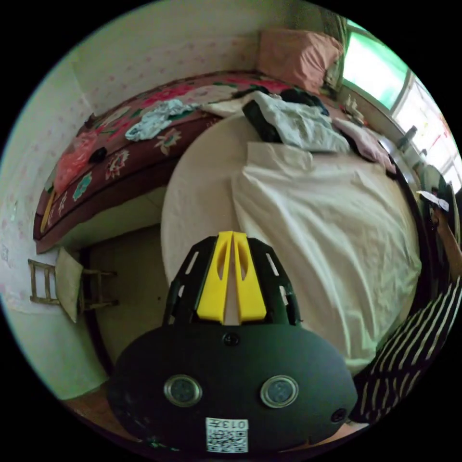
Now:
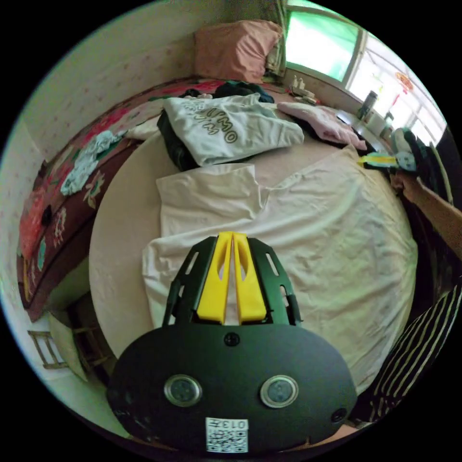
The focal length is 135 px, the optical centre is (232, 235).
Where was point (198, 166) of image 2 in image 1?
[282, 143]
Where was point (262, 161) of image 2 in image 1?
[316, 157]
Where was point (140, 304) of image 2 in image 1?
[221, 220]
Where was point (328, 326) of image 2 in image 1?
[349, 278]
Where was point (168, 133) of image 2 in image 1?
[258, 118]
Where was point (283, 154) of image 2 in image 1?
[332, 156]
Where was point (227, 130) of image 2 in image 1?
[301, 129]
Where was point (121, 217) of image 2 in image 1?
[212, 161]
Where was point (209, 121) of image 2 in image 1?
[290, 119]
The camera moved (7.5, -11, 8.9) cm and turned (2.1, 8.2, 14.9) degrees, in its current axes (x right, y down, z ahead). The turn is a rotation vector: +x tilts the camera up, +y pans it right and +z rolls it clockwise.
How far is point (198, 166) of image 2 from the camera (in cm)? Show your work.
Same point in image 1: (282, 143)
Lens distortion: too large to triangulate
Estimated depth ~ 19.2 cm
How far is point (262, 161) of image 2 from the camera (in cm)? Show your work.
Same point in image 1: (316, 157)
Lens distortion: too large to triangulate
Estimated depth ~ 24.7 cm
